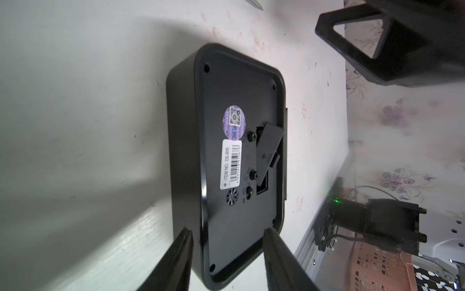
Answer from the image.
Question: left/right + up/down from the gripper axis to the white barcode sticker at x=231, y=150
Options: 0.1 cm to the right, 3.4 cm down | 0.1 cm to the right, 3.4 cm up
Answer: 0.1 cm to the right, 3.4 cm up

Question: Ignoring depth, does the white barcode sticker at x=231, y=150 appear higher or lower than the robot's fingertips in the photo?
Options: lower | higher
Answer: higher

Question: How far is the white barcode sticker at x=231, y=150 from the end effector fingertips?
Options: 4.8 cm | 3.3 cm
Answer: 4.8 cm

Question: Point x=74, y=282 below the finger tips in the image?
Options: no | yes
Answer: yes

